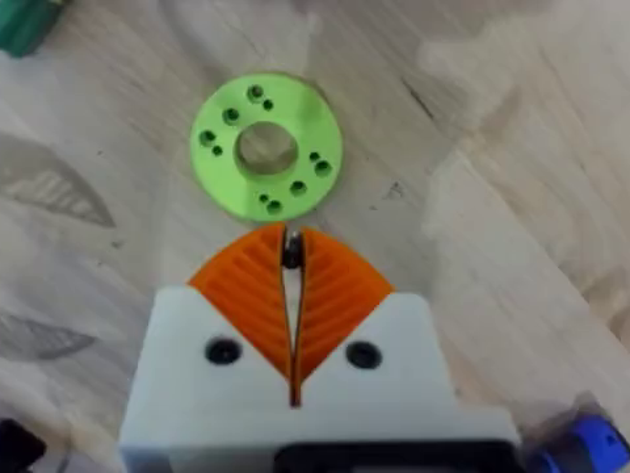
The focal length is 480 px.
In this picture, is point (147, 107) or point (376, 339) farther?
point (147, 107)

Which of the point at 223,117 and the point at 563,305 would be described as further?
the point at 563,305

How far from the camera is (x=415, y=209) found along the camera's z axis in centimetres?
31.8

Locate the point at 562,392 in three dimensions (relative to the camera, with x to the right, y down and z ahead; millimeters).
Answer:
(192, 121, 391)

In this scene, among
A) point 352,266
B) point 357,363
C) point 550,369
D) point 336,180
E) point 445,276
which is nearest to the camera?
point 357,363

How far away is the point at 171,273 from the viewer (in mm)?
332

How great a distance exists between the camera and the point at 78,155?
0.29 metres

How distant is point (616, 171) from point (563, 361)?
0.494ft

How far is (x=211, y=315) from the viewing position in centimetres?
15.0

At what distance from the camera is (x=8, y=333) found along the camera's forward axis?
1.145 ft

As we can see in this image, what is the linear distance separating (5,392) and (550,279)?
1.397ft

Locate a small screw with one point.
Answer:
(294,246)

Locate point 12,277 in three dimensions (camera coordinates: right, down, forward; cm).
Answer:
(-21.6, 3.0, 32.8)

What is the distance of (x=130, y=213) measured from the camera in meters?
0.31

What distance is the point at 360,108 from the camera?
28.7cm

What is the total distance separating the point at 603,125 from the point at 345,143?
153 mm

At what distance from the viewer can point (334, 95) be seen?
0.28 meters

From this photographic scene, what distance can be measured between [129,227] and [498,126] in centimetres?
24.3
